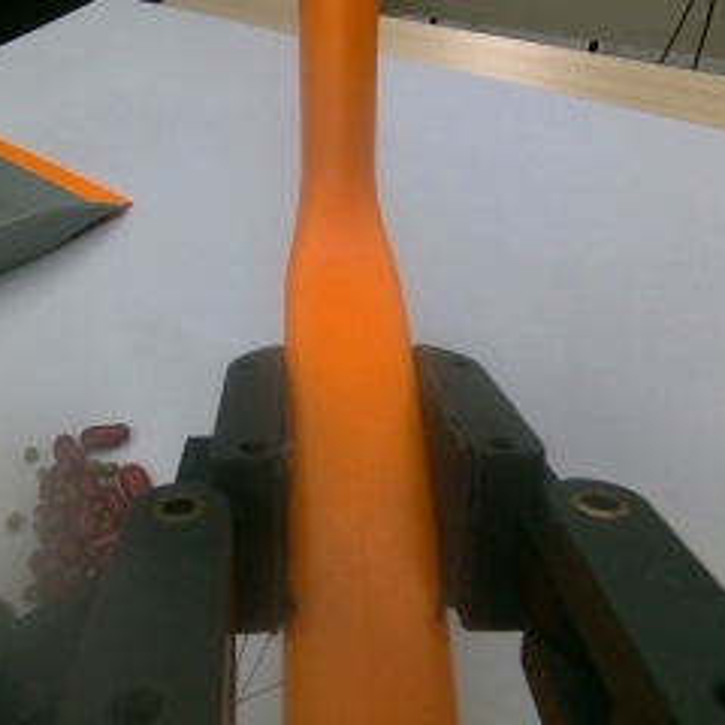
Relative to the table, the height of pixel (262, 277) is 0 millimetres.
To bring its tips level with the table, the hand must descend 80 millimetres.
